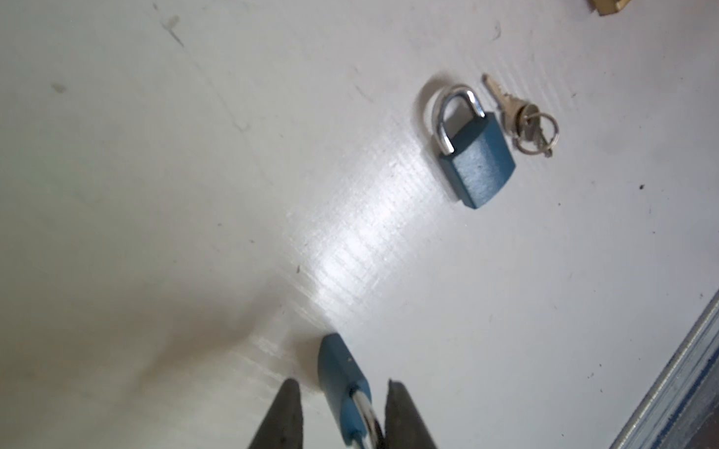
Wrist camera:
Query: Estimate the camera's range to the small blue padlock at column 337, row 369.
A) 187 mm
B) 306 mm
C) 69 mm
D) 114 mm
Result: D) 114 mm
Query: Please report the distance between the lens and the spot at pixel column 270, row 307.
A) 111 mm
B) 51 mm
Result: A) 111 mm
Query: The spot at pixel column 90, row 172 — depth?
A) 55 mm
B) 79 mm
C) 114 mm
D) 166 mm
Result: B) 79 mm
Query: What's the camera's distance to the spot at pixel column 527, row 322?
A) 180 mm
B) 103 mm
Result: A) 180 mm
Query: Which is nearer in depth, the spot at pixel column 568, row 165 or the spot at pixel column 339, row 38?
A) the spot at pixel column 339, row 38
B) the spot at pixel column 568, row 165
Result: A) the spot at pixel column 339, row 38
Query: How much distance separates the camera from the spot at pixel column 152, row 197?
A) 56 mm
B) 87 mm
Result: B) 87 mm
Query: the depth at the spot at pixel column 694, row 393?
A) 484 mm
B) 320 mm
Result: B) 320 mm
